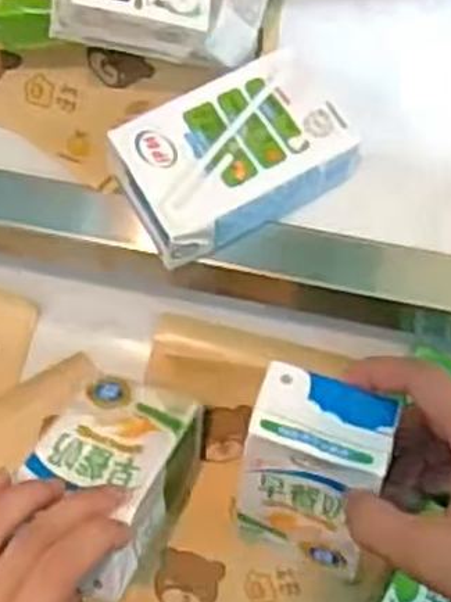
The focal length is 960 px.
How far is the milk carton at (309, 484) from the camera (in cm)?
46.0
